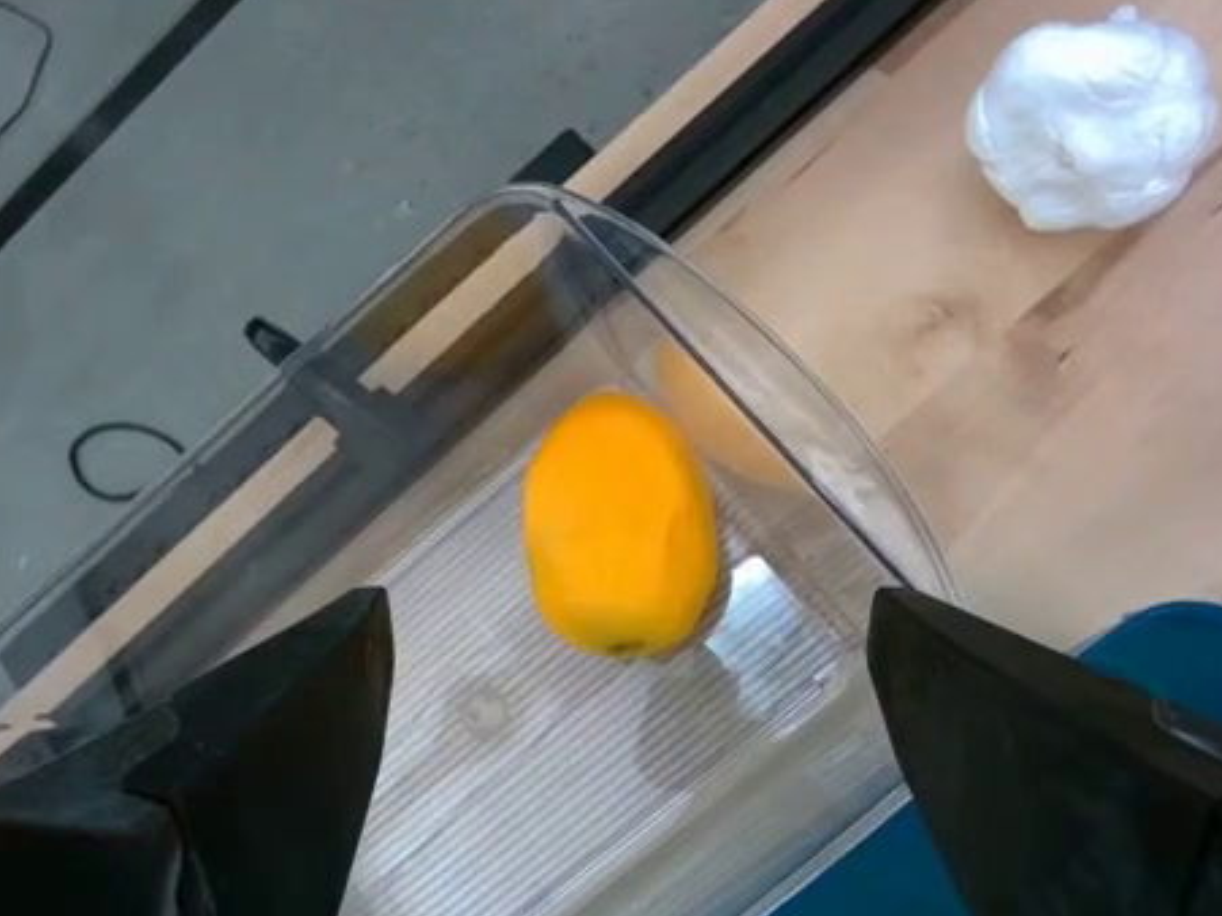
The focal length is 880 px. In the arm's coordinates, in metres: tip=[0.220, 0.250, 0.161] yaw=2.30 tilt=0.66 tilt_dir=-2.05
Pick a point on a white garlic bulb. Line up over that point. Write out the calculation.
White garlic bulb: at (1093, 107)
Going straight down, the gripper lands at: (735, 685)
Offset right in the image ≈ 0.104 m
Offset up in the image ≈ 0.142 m
Image right, in the arm's axes = (cos(yaw), sin(yaw)) = (cos(2.30), sin(2.30)) = (-0.666, 0.746)
Image up, in the arm's axes = (-sin(yaw), cos(yaw)) = (-0.746, -0.666)
Move = offset right · image right + offset up · image up = 0.104 · (-0.666, 0.746) + 0.142 · (-0.746, -0.666) = (-0.175, -0.017) m
Goal = tip + move = (0.220, 0.250) + (-0.175, -0.017) = (0.045, 0.233) m
Distance to move = √((-0.175)² + (-0.017)²) = 0.176 m
Lined up before moving (within 0.02 m)? 0.176 ≥ 0.02, so no
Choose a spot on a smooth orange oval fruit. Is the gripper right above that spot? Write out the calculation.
Smooth orange oval fruit: at (616, 486)
Going straight down, the gripper lands at: (735, 685)
Offset right in the image ≈ -0.023 m
Offset up in the image ≈ 0.049 m
Image right, in the arm's axes = (cos(yaw), sin(yaw)) = (cos(2.30), sin(2.30)) = (-0.666, 0.746)
Image up, in the arm's axes = (-sin(yaw), cos(yaw)) = (-0.746, -0.666)
Move = offset right · image right + offset up · image up = -0.023 · (-0.666, 0.746) + 0.049 · (-0.746, -0.666) = (-0.021, -0.050) m
Goal = tip + move = (0.220, 0.250) + (-0.021, -0.050) = (0.199, 0.200) m
Distance to move = √((-0.021)² + (-0.050)²) = 0.054 m
Lined up (within 0.02 m)? 0.054 ≥ 0.02, so no
